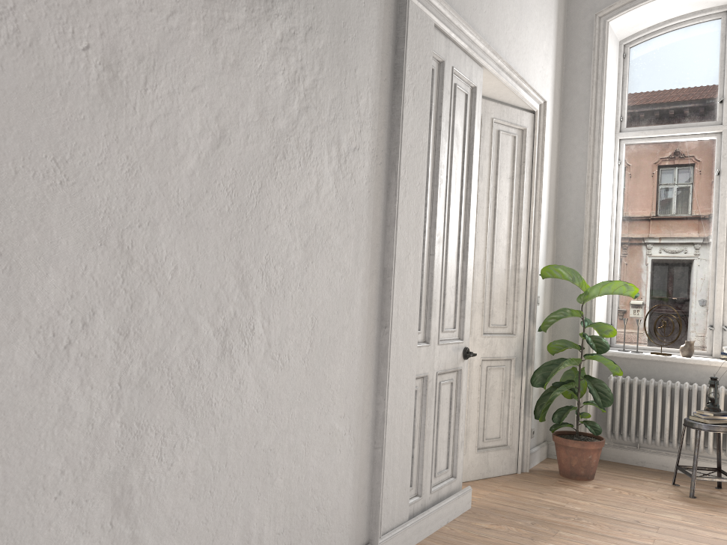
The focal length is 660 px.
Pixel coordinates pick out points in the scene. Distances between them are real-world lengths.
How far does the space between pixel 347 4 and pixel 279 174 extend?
89 centimetres

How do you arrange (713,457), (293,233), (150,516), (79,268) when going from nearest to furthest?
(79,268), (150,516), (293,233), (713,457)

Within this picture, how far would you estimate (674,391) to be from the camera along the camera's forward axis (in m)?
5.31

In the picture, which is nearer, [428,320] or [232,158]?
[232,158]

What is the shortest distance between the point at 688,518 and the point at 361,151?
3.23 meters

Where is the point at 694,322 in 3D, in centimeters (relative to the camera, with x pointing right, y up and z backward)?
(282, -42, -564)

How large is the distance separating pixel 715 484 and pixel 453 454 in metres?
2.42

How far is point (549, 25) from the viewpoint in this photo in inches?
214

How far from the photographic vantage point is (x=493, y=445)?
197 inches

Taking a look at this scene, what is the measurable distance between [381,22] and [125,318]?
1932 millimetres

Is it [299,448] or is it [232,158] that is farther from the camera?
[299,448]

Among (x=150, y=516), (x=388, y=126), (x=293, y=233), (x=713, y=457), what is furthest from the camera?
(x=713, y=457)

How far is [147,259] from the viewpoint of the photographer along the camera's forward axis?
1.99m

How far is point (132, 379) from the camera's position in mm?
1955

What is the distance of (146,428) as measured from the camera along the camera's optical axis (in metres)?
2.00

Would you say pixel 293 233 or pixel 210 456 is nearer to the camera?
pixel 210 456

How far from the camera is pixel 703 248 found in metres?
5.63

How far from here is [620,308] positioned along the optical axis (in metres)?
5.95

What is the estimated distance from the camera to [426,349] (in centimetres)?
369

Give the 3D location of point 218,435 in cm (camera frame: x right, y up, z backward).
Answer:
(-50, -56, -227)

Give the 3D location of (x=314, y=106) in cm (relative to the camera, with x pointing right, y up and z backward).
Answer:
(-20, 67, -269)

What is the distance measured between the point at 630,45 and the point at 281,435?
515cm

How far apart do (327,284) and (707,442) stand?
161 inches
